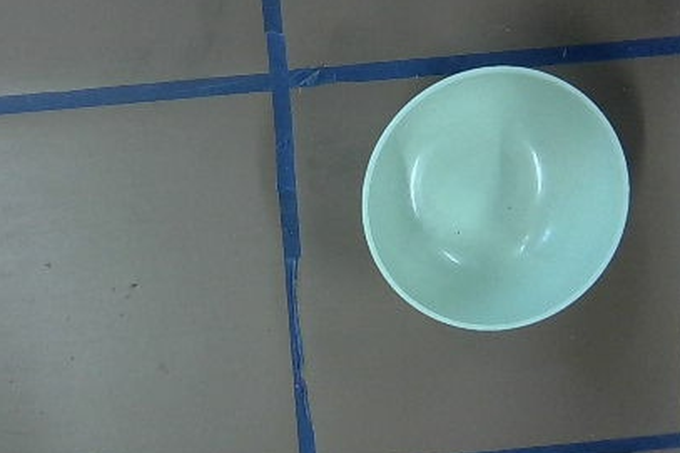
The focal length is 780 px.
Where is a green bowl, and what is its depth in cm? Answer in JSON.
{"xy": [498, 186], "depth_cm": 43.9}
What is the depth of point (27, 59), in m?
0.423
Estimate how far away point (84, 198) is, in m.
0.438
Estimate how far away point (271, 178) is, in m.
0.439
